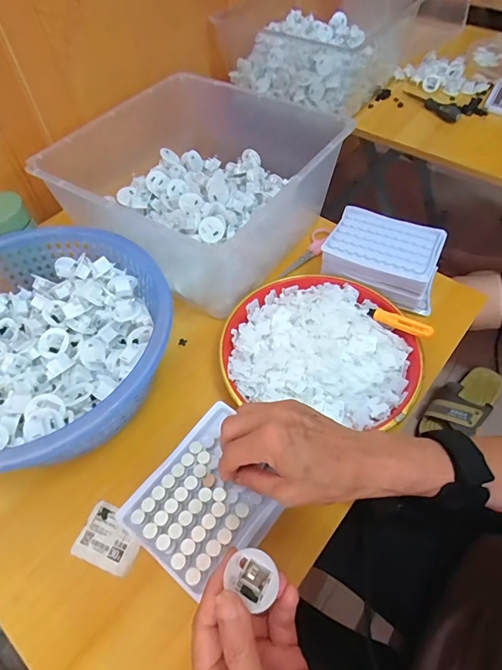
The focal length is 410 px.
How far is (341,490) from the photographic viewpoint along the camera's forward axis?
277 millimetres

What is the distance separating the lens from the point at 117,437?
436mm

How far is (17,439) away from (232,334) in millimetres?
235

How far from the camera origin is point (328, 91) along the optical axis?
0.76m

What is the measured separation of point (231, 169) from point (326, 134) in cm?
16.4

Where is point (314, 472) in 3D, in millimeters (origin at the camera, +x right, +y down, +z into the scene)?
(44, 94, 281)

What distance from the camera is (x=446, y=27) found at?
36.11 inches

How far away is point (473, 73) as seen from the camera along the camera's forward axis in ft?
2.79

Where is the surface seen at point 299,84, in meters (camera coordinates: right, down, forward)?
(0.089, -0.459, 0.751)

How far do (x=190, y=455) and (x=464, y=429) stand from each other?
751mm

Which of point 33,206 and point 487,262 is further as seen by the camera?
point 487,262

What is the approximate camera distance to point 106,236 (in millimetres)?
459

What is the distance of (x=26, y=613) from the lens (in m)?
0.34

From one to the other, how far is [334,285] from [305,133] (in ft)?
0.76

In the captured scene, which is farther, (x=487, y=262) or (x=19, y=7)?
(x=487, y=262)

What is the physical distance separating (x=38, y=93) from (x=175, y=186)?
0.752 ft

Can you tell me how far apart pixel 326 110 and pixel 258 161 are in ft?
0.90

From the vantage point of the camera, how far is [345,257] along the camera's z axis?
50.4 centimetres

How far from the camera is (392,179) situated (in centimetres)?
114.4

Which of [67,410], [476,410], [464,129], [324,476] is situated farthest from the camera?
[476,410]

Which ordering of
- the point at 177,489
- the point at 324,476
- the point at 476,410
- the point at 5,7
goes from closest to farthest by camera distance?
the point at 324,476 → the point at 177,489 → the point at 5,7 → the point at 476,410

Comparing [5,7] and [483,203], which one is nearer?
[5,7]

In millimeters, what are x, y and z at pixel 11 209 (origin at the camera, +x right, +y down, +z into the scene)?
(-284, -148, 486)
